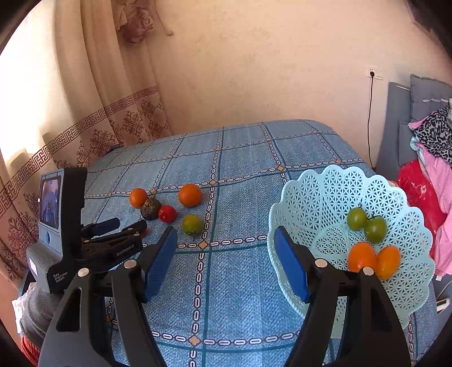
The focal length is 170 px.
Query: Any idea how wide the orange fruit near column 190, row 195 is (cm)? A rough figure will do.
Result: 4
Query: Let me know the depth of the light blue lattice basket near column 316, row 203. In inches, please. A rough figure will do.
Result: 8
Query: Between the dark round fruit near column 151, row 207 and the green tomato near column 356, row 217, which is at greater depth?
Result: dark round fruit
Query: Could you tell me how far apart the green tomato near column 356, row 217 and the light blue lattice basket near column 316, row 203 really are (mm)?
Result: 60
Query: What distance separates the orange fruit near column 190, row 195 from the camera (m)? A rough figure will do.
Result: 0.27
